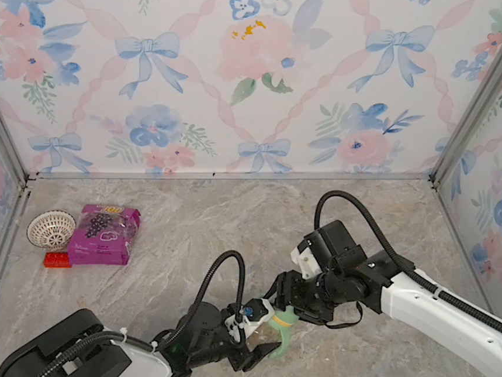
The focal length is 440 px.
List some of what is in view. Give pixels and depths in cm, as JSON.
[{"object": "red toy brick", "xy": [51, 259], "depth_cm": 104.2}, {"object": "purple snack bag", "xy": [103, 233], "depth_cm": 102.3}, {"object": "white mesh basket", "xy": [52, 228], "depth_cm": 109.6}]
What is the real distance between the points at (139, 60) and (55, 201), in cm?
44.3
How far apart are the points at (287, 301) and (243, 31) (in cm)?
59.7
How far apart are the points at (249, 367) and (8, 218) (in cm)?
79.1
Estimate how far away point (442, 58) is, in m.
1.00
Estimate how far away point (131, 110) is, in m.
1.11
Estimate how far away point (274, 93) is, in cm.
107.6
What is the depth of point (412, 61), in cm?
101.1
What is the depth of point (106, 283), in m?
1.02
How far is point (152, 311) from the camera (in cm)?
97.9
